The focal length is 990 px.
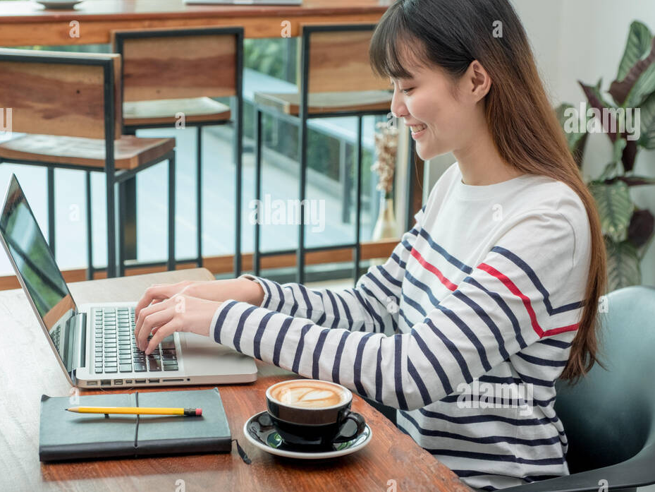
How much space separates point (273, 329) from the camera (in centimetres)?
128

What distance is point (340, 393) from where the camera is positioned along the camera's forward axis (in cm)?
114

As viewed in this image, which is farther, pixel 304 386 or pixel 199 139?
pixel 199 139

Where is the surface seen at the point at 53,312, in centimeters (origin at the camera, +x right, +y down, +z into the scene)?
(-37, 9, 133)

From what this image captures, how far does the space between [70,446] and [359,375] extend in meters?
0.37

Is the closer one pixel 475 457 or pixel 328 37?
pixel 475 457

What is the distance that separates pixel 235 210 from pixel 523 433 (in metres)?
2.42

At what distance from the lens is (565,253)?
1.29 metres

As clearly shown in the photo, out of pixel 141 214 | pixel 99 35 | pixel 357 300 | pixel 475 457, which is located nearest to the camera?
pixel 475 457

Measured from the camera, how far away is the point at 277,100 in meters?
3.27

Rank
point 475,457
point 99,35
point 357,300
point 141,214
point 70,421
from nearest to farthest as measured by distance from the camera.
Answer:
point 70,421 < point 475,457 < point 357,300 < point 99,35 < point 141,214

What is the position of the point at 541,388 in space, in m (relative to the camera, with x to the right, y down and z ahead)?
(0.29, 0.19, 1.35)

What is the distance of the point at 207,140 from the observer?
3.80 m

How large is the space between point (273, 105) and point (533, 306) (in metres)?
2.15

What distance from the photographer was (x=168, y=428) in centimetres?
110

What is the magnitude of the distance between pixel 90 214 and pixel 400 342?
2.19 metres

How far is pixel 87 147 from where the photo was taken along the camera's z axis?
2797 mm

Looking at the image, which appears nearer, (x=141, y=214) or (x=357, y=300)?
(x=357, y=300)

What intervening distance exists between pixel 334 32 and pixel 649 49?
0.99 meters

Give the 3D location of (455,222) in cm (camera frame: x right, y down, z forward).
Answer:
(19, -3, 148)

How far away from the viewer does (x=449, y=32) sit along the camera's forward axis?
4.38 feet

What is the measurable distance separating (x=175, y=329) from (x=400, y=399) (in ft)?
1.02

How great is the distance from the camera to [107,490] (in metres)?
1.00
